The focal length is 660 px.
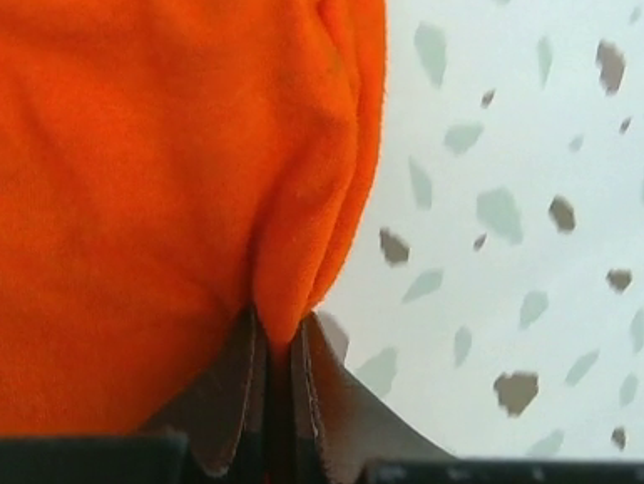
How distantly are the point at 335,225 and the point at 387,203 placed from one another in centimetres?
5.2

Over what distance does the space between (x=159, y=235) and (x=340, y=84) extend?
0.048 meters

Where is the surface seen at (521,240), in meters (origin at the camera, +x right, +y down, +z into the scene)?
(0.063, -0.001, 0.214)

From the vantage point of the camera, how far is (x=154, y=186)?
131 mm

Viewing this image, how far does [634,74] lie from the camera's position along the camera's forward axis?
23.2 cm

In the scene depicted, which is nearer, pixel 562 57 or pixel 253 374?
pixel 253 374

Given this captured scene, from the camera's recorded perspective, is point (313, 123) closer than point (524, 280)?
Yes

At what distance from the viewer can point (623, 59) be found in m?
0.228

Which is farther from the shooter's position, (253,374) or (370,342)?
(370,342)

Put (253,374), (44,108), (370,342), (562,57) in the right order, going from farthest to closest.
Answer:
1. (562,57)
2. (370,342)
3. (44,108)
4. (253,374)

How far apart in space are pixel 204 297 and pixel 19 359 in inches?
1.52

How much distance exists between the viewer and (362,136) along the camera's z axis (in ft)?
0.473

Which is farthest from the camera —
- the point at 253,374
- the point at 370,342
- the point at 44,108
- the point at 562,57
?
the point at 562,57

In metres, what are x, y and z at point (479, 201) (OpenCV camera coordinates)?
(0.048, -0.012, 0.204)

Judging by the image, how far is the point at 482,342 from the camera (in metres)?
0.212

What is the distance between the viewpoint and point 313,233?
128 millimetres

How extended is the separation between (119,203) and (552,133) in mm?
145

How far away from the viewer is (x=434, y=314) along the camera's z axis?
0.657 ft

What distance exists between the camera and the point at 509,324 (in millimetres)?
217

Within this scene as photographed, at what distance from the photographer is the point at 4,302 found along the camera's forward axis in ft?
0.409

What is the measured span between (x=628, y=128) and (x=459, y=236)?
0.082 m

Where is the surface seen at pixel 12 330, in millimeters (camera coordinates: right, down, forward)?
(-61, 17, 126)

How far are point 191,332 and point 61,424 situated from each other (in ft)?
0.105
